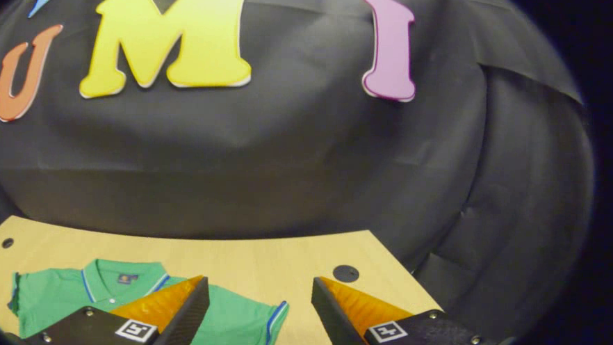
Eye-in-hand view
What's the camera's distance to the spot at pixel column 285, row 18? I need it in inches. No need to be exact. 13
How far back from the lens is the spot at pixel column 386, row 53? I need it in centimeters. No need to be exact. 40
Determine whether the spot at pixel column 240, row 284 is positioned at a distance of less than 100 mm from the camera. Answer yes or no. no
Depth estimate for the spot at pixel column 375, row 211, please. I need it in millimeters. 548
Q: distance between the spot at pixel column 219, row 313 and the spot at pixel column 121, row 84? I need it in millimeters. 479
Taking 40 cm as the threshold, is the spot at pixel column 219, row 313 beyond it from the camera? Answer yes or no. no
